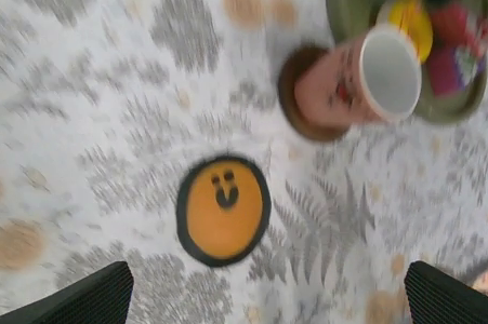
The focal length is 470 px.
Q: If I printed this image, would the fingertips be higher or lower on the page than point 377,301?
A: higher
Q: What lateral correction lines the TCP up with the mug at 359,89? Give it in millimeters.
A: right by 60 millimeters
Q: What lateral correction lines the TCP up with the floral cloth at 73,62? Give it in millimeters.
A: left by 131 millimeters
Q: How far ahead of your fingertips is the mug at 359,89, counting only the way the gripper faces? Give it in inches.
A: 8 inches
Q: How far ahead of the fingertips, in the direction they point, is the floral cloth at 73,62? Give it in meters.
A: 0.18 meters
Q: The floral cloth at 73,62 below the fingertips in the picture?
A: no
